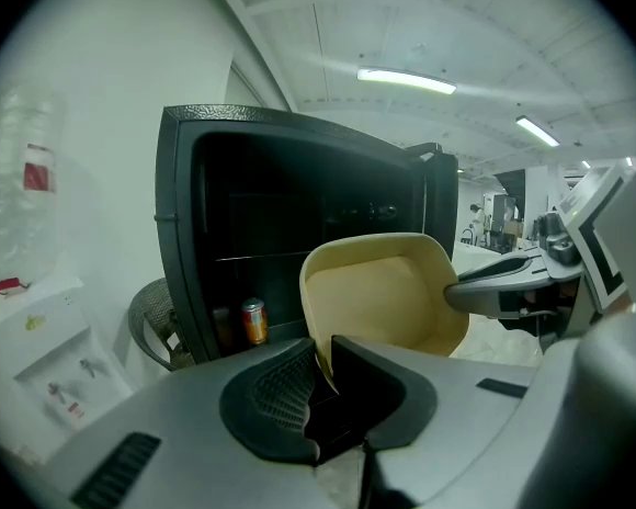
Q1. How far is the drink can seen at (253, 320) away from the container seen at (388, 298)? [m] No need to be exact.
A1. 0.35m

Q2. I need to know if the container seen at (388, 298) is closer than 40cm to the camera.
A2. yep

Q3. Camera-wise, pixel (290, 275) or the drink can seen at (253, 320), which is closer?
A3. the drink can seen at (253, 320)

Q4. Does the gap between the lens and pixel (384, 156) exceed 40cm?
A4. nope

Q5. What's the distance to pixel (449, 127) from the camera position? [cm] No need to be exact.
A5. 225cm

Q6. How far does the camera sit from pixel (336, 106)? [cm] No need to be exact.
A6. 215cm

